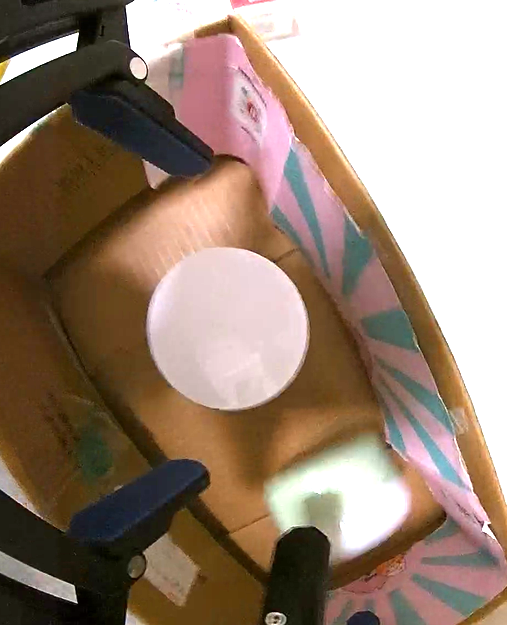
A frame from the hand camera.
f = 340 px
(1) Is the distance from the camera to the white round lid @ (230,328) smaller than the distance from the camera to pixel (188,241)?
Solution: Yes
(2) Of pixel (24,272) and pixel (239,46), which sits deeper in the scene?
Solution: pixel (24,272)
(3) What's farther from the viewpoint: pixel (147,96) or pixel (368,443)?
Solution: pixel (368,443)
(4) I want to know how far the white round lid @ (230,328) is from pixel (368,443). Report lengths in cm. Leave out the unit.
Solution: 11.6
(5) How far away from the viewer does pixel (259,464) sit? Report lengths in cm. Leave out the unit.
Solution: 19.1
